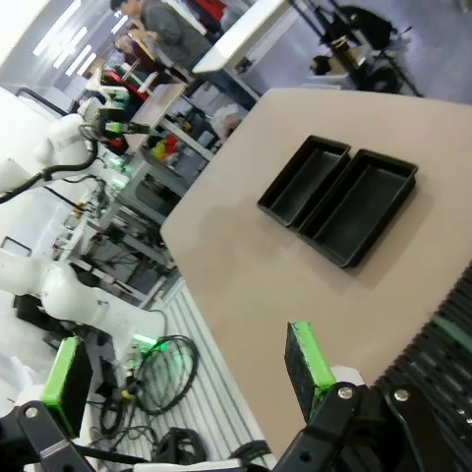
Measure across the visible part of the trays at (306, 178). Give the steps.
Actual span ≈ 19.4 cm
Opposite edges: (274, 219), (335, 141)
Span in the image = √((335 − 274)² + (219 − 141)²) = 99 px
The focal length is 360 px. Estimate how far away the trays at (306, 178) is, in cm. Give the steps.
Depth = focal length × actual span / span in the image = 360 × 19.4 / 99 = 70.5 cm
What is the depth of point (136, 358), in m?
1.021
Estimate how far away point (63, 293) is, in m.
0.869
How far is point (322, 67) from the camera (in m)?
2.363
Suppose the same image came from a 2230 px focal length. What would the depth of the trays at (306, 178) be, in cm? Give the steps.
Depth = focal length × actual span / span in the image = 2230 × 19.4 / 99 = 437.0 cm
